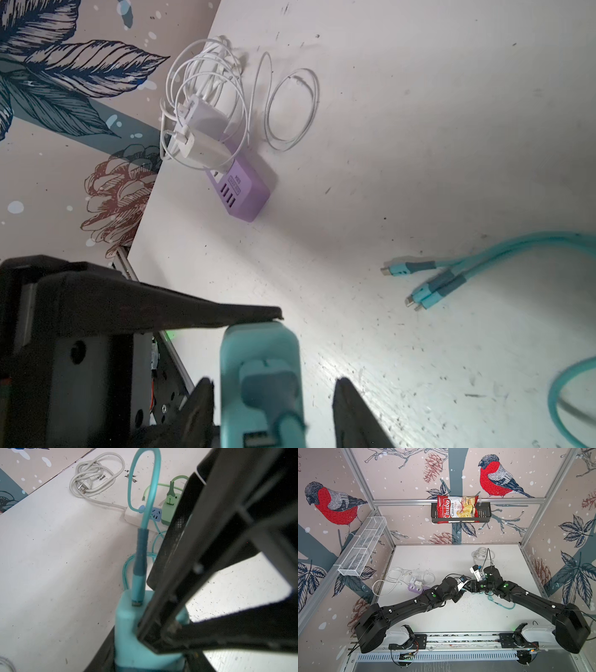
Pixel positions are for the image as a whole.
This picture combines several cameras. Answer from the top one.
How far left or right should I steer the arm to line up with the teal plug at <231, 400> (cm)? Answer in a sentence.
Seen from the wrist camera, the teal plug at <231, 400> is offset from the fingertips by 1.2 cm left.
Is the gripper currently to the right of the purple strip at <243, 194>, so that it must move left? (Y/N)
Y.
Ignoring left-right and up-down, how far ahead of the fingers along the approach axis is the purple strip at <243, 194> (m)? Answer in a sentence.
To be level with the purple strip at <243, 194>, the gripper must still advance 0.257 m.
